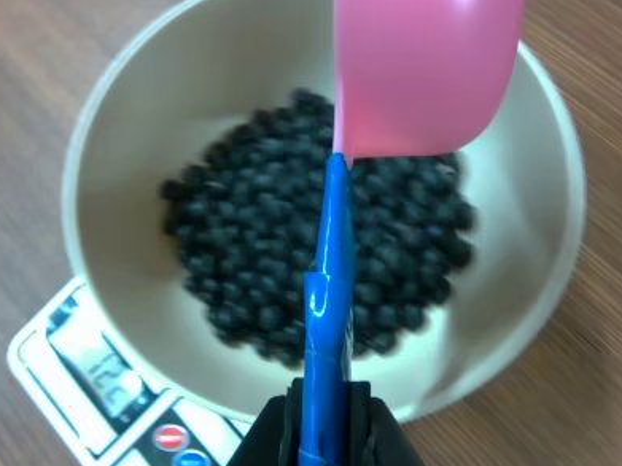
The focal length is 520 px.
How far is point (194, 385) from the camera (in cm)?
15.9
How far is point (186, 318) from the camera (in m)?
0.202
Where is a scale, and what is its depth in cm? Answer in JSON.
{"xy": [151, 446], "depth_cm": 22.4}
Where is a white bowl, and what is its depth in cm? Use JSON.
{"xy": [215, 64], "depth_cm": 21.6}
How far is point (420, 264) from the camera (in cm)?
21.4
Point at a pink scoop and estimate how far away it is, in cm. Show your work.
Pixel: (427, 0)
Edges: (336, 55), (514, 55)
Span in the image = 514 - 336 = 178 px
Actual span ~ 3.7 cm
Depth = focal length * actual span / span in the image = 520 * 3.7 / 178 = 10.8 cm
